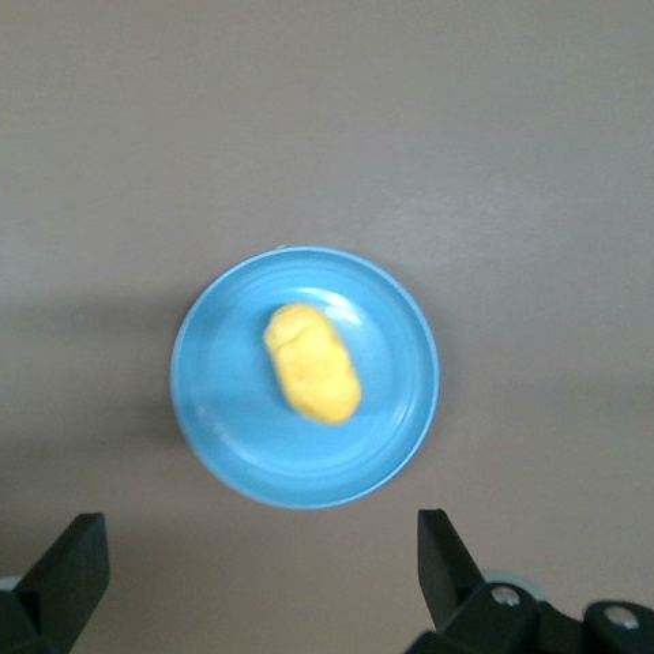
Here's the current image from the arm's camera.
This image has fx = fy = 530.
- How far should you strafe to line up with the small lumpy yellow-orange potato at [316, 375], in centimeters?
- right: 2.6 cm
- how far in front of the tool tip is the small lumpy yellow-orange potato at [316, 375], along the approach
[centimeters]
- roughly 19.8 cm
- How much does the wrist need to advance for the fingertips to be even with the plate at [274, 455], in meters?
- roughly 0.241 m
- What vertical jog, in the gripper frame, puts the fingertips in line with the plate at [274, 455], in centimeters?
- down: 6.7 cm
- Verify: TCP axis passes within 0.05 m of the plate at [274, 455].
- no
